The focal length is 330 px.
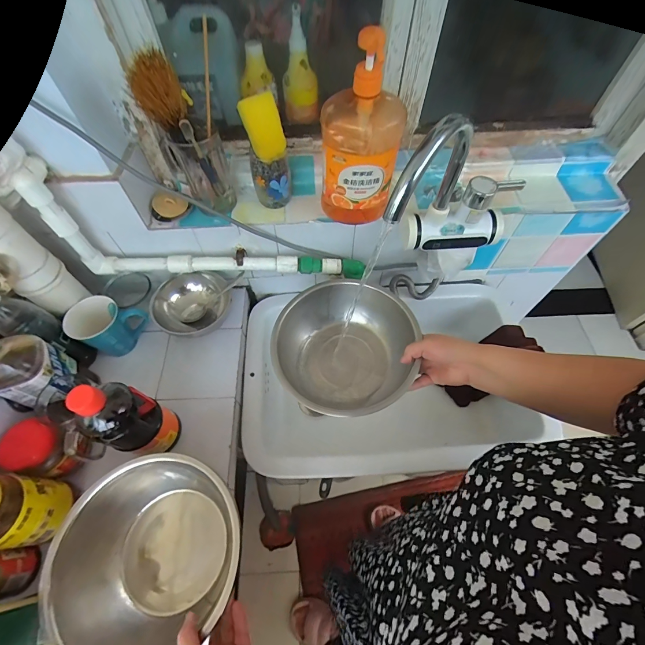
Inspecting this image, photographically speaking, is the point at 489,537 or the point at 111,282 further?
the point at 111,282

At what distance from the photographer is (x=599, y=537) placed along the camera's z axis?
19.5 cm

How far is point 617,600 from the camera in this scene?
6.34 inches

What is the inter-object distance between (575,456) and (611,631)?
0.419 ft

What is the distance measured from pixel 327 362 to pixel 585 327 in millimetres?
1536

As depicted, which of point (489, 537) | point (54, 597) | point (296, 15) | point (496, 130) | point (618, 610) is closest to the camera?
point (618, 610)

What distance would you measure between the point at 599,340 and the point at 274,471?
166.3 centimetres

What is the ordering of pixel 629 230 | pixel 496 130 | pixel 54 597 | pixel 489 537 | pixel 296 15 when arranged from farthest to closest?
pixel 629 230, pixel 496 130, pixel 296 15, pixel 54 597, pixel 489 537

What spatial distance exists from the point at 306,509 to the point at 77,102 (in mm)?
1225

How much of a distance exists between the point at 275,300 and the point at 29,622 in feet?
2.023

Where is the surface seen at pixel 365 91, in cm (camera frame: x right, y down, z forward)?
(5.7, -30.8, 44.0)

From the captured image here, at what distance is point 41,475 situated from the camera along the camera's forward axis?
507mm

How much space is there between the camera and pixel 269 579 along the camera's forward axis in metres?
1.058

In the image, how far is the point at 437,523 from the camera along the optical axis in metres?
0.317

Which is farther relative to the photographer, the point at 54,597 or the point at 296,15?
the point at 296,15

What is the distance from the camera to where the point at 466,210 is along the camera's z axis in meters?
0.550

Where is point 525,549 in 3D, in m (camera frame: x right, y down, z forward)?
(0.129, 0.145, 0.210)

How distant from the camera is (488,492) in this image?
26.9 centimetres

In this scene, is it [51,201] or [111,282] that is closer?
[51,201]

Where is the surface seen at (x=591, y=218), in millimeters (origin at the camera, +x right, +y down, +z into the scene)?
(519, -201, 634)

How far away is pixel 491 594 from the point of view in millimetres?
223

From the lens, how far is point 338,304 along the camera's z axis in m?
0.599

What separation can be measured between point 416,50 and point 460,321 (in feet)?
1.867
